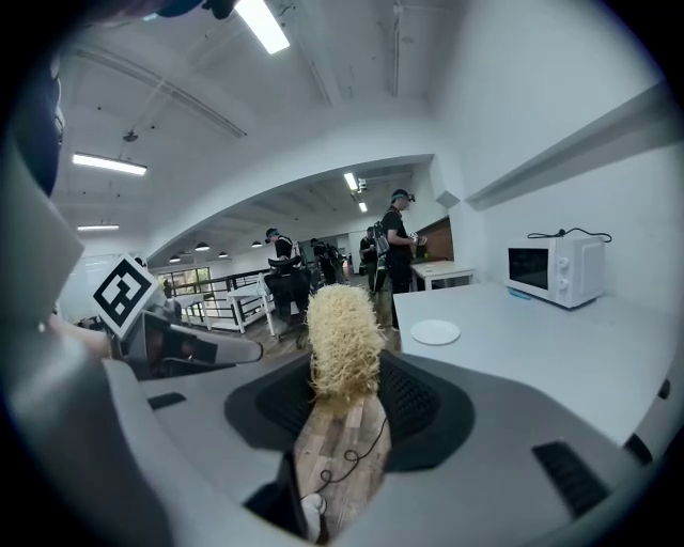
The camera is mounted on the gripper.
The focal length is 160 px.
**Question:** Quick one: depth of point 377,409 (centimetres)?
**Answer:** 86.1

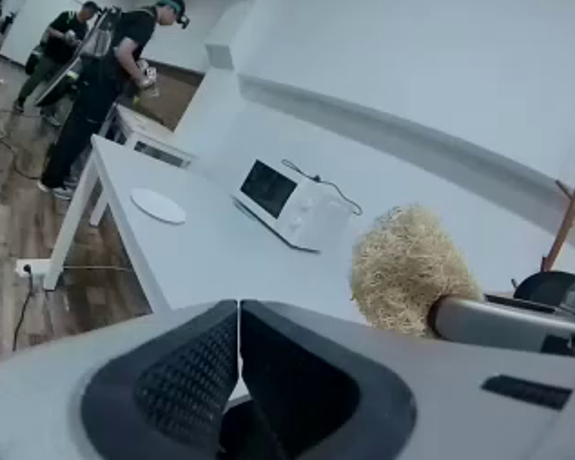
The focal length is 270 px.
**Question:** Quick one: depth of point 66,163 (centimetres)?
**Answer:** 143.3

